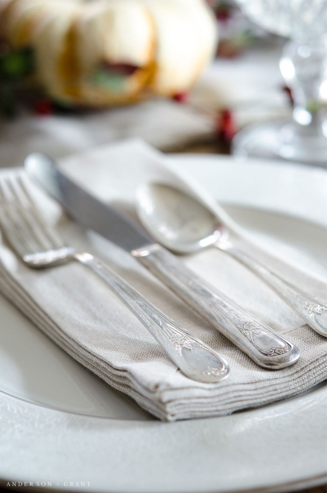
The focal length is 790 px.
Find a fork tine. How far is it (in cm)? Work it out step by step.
Pixel: (25, 217)
Edge pixels: (6, 179), (41, 250)
Size in the image = √((41 - 6)² + (250 - 179)²) = 79 px
Actual size ≈ 4.4 cm
Depth = focal length · actual size / size in the image = 790 · 4.4 / 79 = 44.0 cm
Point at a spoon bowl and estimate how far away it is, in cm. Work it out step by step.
Pixel: (178, 218)
Edge pixels: (136, 194), (223, 240)
Size in the image = √((223 - 136)² + (240 - 194)²) = 98 px
Actual size ≈ 5.6 cm
Depth = focal length · actual size / size in the image = 790 · 5.6 / 98 = 45.1 cm
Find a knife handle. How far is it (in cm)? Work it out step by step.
Pixel: (218, 310)
Edge pixels: (140, 248), (291, 363)
Size in the image = √((291 - 140)² + (363 - 248)²) = 190 px
Actual size ≈ 8.6 cm
Depth = focal length · actual size / size in the image = 790 · 8.6 / 190 = 35.8 cm
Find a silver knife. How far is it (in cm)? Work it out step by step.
Pixel: (164, 267)
Edge pixels: (26, 158), (293, 363)
Size in the image = √((293 - 26)² + (363 - 158)²) = 337 px
Actual size ≈ 16.6 cm
Depth = focal length · actual size / size in the image = 790 · 16.6 / 337 = 38.9 cm
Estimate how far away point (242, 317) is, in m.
0.35
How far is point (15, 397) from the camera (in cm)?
33.1
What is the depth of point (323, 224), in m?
0.45
